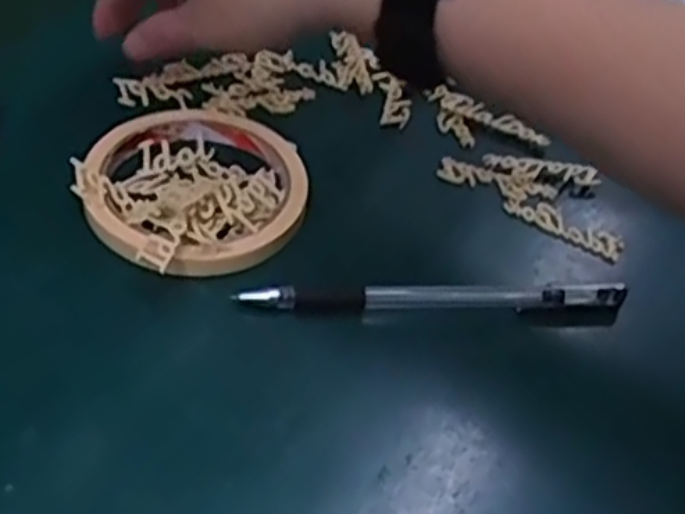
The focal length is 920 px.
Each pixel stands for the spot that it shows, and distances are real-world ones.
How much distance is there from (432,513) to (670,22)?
0.180 metres

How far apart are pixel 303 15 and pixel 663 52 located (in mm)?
139

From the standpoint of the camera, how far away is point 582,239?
415mm

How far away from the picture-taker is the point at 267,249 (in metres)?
0.382

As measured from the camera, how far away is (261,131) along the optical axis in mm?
428

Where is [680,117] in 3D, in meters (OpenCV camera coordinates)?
(0.111, -0.046, 0.302)

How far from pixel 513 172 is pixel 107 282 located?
0.636 feet

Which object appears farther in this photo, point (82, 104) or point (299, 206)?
point (82, 104)

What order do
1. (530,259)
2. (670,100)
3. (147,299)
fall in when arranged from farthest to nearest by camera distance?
(530,259) > (147,299) > (670,100)

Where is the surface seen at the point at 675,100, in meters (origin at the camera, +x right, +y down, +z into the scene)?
(0.109, -0.051, 0.300)

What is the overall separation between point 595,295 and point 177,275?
17.4 centimetres

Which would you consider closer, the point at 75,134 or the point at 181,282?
the point at 181,282

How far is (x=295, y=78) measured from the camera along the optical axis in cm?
47.7

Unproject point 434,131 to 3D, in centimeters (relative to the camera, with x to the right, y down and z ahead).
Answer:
(4.5, -6.2, 45.7)

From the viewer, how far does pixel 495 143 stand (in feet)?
1.473

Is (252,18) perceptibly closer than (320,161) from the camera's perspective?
Yes

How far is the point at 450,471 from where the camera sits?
0.328m

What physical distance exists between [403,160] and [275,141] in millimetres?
64

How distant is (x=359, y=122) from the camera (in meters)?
0.458

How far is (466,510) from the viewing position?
31.8 cm

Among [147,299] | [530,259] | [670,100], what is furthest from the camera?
[530,259]

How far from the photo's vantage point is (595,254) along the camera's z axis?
1.347 feet

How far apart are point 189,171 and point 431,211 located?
113 millimetres
